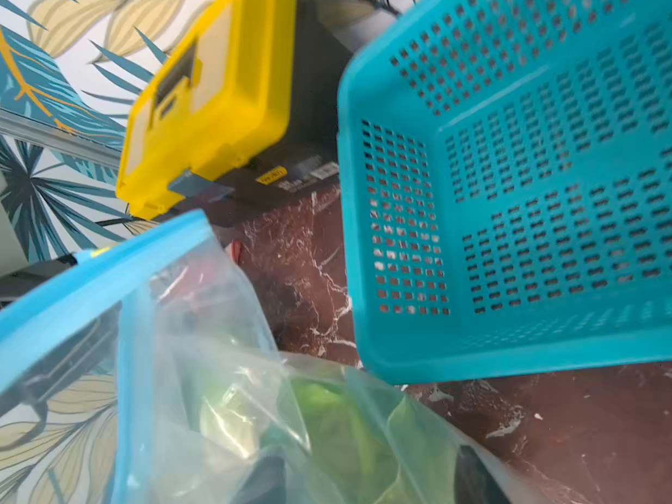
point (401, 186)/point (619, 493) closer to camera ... point (619, 493)
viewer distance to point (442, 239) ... 0.34 m
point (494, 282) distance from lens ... 0.31 m
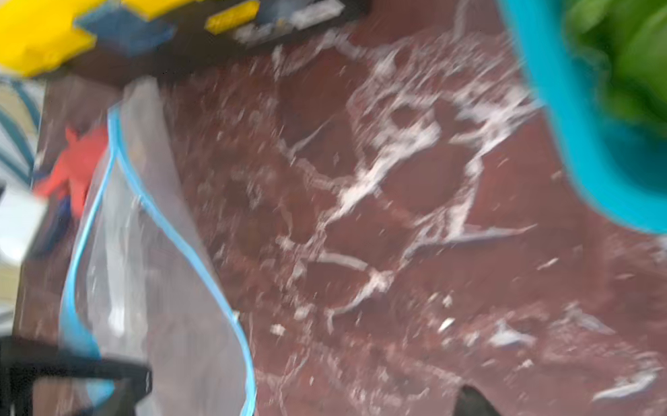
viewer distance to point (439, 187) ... 0.34 m
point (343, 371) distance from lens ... 0.37 m
